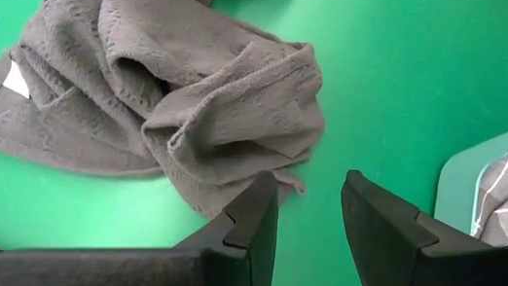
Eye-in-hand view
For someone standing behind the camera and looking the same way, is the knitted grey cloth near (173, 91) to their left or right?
Left.
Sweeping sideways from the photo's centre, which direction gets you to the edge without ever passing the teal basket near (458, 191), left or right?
Left.
